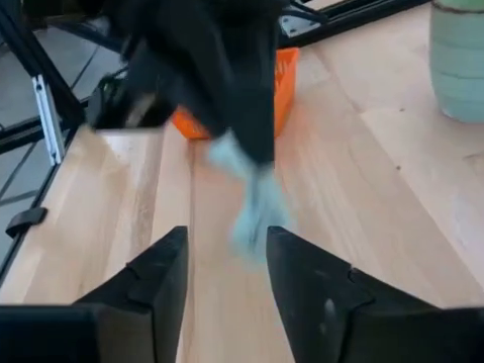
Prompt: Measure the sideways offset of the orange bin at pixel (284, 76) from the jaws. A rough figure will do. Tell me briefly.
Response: Something like 0.09 meters to the right.

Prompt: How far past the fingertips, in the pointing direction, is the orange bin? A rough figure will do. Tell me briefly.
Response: 0.27 meters forward.

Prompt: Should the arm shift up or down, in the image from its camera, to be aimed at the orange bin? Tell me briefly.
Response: Up, in its own frame.

